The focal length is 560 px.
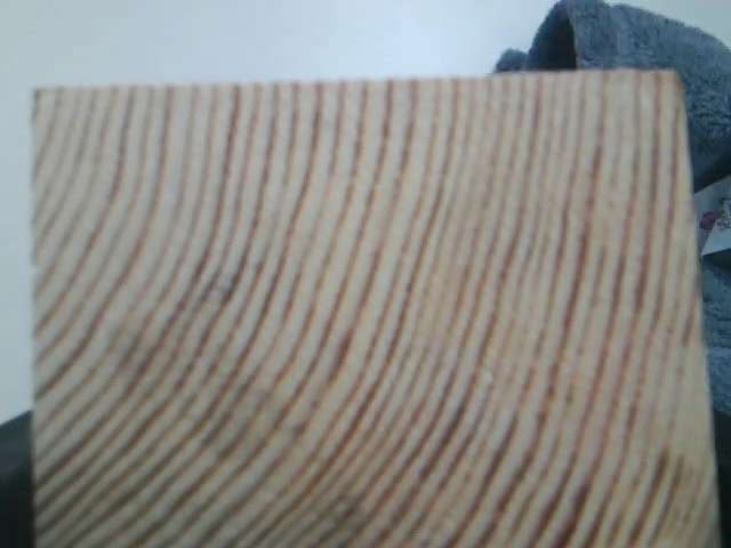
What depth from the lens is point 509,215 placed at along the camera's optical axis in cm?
6.7

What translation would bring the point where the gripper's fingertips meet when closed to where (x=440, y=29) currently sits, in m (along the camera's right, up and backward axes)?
(0.036, 0.139, -0.156)

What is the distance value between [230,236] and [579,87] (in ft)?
0.152

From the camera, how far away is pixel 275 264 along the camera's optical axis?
67 mm

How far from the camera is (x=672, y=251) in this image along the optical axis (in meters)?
0.068

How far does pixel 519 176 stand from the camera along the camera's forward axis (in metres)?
0.068

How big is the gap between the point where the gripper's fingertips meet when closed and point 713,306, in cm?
17.5

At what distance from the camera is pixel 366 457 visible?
0.210 feet

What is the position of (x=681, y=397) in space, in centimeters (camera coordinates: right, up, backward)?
(3.7, -1.8, -6.7)

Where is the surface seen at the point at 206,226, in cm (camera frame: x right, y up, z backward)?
(-1.9, 0.3, -6.7)

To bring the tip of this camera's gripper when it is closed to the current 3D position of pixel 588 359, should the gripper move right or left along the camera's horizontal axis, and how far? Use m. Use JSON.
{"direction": "right", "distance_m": 0.025}

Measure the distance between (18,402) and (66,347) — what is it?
242 mm

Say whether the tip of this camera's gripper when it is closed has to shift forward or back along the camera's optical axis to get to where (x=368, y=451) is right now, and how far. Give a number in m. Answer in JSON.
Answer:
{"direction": "back", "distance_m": 0.055}

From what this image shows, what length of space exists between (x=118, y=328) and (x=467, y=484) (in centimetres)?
4.4

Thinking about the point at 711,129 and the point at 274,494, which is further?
the point at 711,129

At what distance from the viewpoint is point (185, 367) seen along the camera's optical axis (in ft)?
0.217

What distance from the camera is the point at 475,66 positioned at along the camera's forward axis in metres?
0.273

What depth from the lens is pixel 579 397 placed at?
66 millimetres

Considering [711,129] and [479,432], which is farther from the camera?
[711,129]

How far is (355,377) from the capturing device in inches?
2.60

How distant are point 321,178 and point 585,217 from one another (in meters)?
0.032

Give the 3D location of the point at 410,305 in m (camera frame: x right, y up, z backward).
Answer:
(0.006, -0.007, -0.067)
